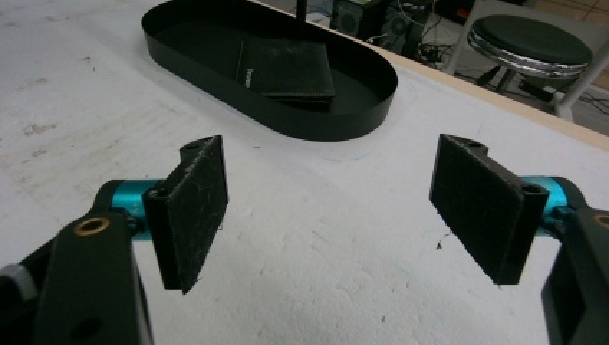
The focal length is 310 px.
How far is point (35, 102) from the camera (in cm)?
26.5
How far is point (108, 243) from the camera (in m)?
0.062
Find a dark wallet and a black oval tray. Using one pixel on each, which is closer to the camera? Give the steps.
Dark wallet: pixel (285, 65), depth ≈ 32.0 cm
Black oval tray: pixel (197, 30), depth ≈ 39.2 cm
Compare the depths: 32.0 < 39.2
Closer: dark wallet
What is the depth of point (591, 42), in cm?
136.6
